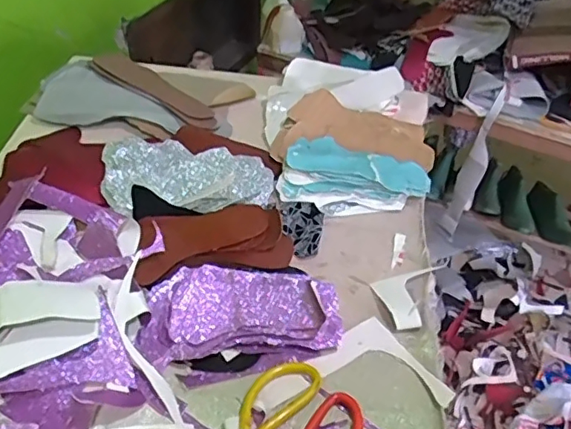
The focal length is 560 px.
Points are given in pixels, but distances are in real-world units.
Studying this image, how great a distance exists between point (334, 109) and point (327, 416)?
0.464 meters

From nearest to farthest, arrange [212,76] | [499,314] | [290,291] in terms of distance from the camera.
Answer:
[290,291], [212,76], [499,314]

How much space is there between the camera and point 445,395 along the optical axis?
57.3 cm

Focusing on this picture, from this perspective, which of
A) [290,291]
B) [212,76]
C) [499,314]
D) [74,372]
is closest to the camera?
[74,372]

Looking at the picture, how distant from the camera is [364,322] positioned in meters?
0.634

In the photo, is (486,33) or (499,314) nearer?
(486,33)

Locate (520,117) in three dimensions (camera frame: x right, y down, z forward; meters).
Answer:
(0.484, -0.199, 1.156)

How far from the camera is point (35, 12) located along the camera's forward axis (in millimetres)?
1427

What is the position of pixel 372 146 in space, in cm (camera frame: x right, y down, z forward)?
(13.1, -10.2, 84.6)

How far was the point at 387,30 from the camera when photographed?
1265mm

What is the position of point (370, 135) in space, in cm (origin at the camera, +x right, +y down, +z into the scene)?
(12.8, -11.8, 84.3)

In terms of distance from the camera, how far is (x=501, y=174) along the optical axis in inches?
60.76

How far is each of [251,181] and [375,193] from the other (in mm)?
170

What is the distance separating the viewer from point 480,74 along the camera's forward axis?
118.2 centimetres

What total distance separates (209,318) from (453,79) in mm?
810

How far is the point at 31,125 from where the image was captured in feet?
2.851

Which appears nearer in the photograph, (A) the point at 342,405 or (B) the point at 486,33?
(A) the point at 342,405

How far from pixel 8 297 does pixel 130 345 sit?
5.11 inches

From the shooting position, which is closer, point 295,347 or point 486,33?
point 295,347

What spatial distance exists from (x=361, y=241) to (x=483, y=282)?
1022 mm

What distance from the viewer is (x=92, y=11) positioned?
1528 millimetres

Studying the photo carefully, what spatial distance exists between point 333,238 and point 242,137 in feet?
0.761

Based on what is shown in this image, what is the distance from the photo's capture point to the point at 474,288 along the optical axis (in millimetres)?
1628
